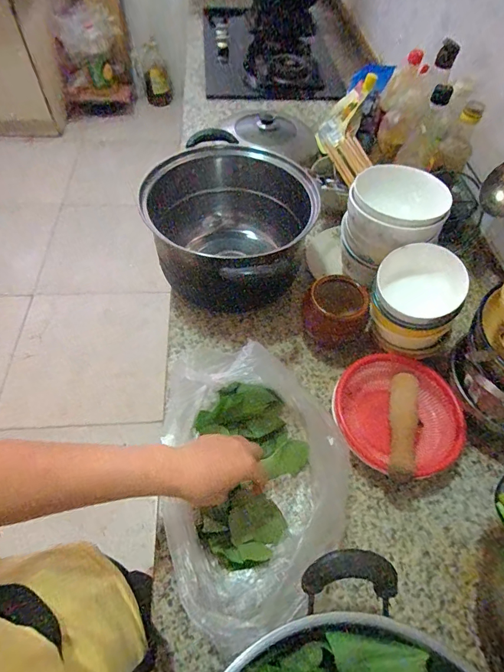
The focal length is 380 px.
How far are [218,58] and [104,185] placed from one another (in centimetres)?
128.8

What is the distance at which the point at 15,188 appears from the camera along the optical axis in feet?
6.82

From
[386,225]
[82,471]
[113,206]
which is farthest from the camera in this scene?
[113,206]

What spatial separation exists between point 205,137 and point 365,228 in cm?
33.9

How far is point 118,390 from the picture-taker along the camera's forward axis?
5.668ft

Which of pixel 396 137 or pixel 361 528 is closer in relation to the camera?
pixel 361 528

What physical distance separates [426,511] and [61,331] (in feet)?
5.57

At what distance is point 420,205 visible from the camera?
595mm

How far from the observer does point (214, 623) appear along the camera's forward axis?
14.69 inches

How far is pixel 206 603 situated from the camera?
38.7 cm

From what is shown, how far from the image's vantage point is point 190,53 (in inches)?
66.27

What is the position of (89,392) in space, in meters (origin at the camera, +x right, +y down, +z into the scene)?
(-0.727, 0.255, 1.709)

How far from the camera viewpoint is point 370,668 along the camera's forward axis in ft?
1.15

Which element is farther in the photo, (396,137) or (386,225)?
(396,137)

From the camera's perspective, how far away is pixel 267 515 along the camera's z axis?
49.9 cm

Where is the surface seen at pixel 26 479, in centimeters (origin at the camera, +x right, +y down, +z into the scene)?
(-19.1, 12.2, 32.3)

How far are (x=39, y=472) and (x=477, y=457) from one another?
0.57 m

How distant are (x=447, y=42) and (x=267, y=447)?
812 mm

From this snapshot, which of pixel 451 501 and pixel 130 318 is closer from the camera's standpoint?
pixel 451 501

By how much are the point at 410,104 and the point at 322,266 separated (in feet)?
1.22

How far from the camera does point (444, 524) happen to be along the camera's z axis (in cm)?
50.8

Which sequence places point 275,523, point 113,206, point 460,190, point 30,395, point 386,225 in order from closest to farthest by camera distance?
1. point 275,523
2. point 386,225
3. point 460,190
4. point 30,395
5. point 113,206

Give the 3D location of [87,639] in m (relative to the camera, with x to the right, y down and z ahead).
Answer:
(-0.145, 0.268, 0.337)
